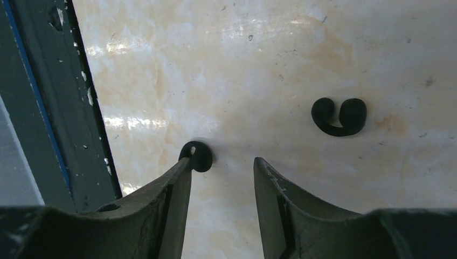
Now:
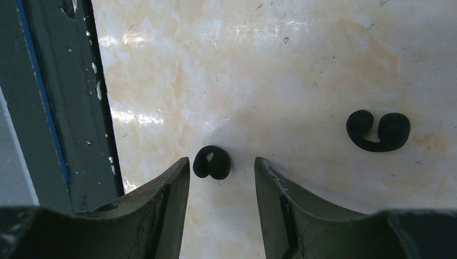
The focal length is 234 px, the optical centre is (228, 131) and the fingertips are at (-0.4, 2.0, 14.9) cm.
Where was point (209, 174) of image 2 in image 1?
[193, 168]
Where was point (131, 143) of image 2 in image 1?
[122, 144]
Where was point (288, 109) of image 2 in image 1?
[258, 101]
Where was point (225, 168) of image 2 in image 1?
[207, 161]
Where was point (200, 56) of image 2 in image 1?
[176, 58]
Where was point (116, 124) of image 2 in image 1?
[107, 127]
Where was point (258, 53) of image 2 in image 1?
[227, 52]
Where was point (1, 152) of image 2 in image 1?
[7, 160]
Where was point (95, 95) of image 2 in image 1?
[86, 101]
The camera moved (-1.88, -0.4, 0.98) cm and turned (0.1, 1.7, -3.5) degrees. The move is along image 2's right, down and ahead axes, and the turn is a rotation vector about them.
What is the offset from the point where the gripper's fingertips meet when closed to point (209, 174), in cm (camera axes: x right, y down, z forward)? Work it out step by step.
In image 1: (193, 168)
Lens distortion: small
With the camera's turn undone = (193, 168) rotated by (-0.1, -1.7, 3.5) degrees = (184, 166)
Shift in x = 184 - 209 = -25 px
Pixels from centre = 184 - 228 = -44 px
Depth = (focal length * move right - pixels from centre * move ahead) / shift = (234 * (-1.88) - (-44) * 0.98) / (-25) = (-439.92 - (-43.12)) / (-25) = -396.8 / (-25) = 15.9 cm
Right of the camera = (x - centre x) * depth / focal length = (209 - 228) * 15.9 / 234 = -1.3 cm
Down from the camera = (y - centre y) * depth / focal length = (174 - 131) * 15.9 / 234 = 2.9 cm
From the fingertips = (right, down, depth) - fingertips = (-1.3, 2.9, 15.9) - (-0.4, 2.0, 14.9) = (-0.9, 0.9, 1.0) cm
If I closed now, would that point be between the fingertips? maybe
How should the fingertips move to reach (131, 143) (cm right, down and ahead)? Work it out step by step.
In image 1: (122, 144)
Lens distortion: small
With the camera's turn undone = (122, 144) rotated by (-0.1, -1.7, 3.5) degrees = (113, 138)
Shift in x = 113 - 131 = -18 px
Pixels from centre = 113 - 228 = -115 px
Depth = (focal length * move right - pixels from centre * move ahead) / shift = (234 * (-1.88) - (-115) * 0.98) / (-18) = (-439.92 - (-112.7)) / (-18) = -327.22 / (-18) = 18.2 cm
Right of the camera = (x - centre x) * depth / focal length = (131 - 228) * 18.2 / 234 = -7.5 cm
Down from the camera = (y - centre y) * depth / focal length = (143 - 131) * 18.2 / 234 = 0.9 cm
From the fingertips = (right, down, depth) - fingertips = (-7.5, 0.9, 18.2) - (-0.4, 2.0, 14.9) = (-7.1, -1.1, 3.3) cm
If I closed now, would that point be between the fingertips? no
